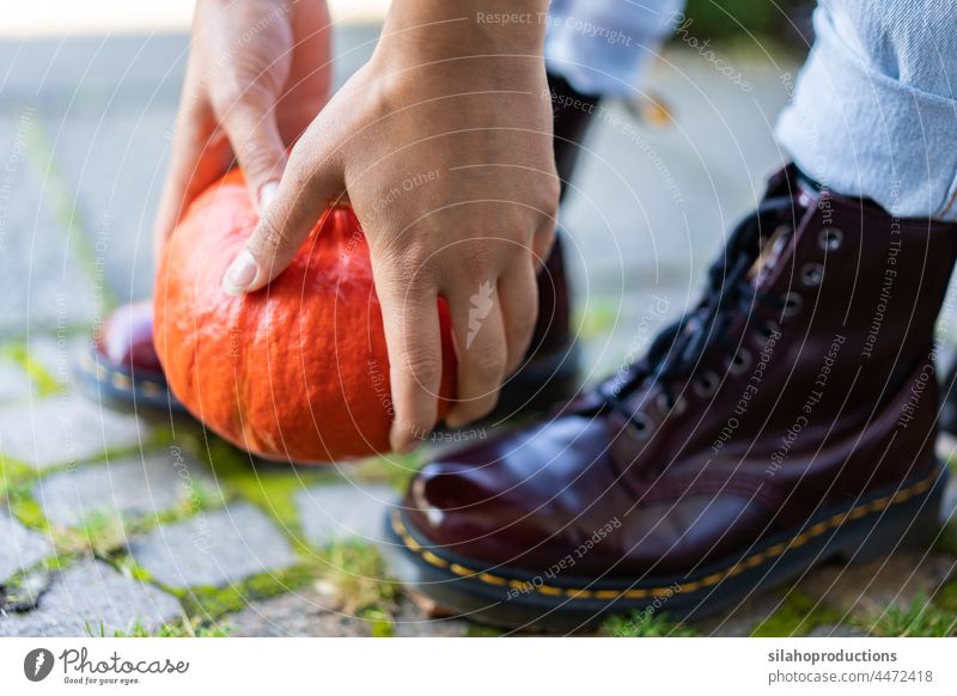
**Question:** how long is the thing, the boot sole at column 665, row 594
Use mm. Format: JSON
**Answer:** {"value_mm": 263}

**Question:** Hey, how wide's the orange pumpkin, in mm? Format: JSON
**Answer:** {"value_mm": 135}

**Question:** Which one is less deep in the scene, the orange pumpkin or the paving stone at column 122, row 487? Format: JSON
**Answer:** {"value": "orange pumpkin"}

**Question:** Distance of the boot sole at column 665, row 594 from the lens, in mm? Format: JSON
**Answer:** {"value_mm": 772}

